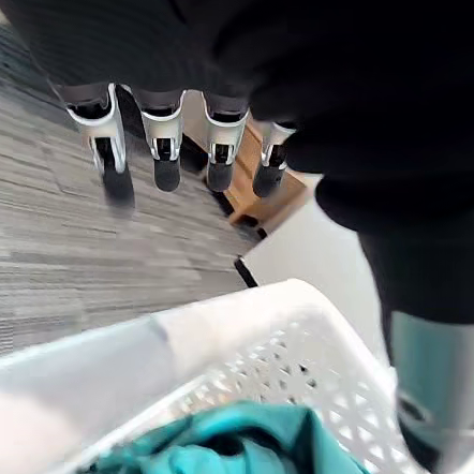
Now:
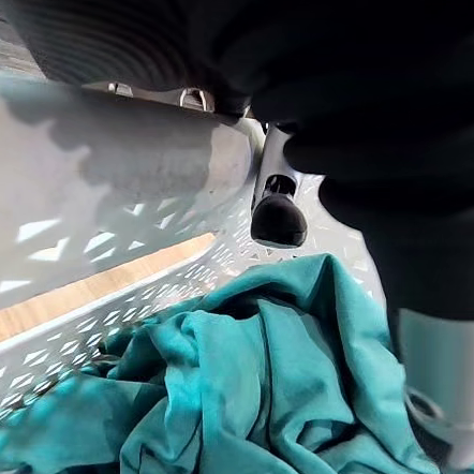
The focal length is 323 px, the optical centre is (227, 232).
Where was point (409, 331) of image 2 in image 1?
on the gripper
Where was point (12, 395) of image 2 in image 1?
out of view
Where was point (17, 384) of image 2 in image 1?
out of view
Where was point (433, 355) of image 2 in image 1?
on the gripper
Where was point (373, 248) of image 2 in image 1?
on the gripper
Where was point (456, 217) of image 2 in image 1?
on the gripper
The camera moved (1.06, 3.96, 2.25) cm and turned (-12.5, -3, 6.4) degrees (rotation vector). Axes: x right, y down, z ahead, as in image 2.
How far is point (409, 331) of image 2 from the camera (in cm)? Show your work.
Same point in image 1: it moves with the camera, so can't triangulate
Depth by eye ~ 6.0 cm
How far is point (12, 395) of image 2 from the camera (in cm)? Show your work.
Same point in image 1: out of view, so can't triangulate
Depth by eye ~ 12.2 cm
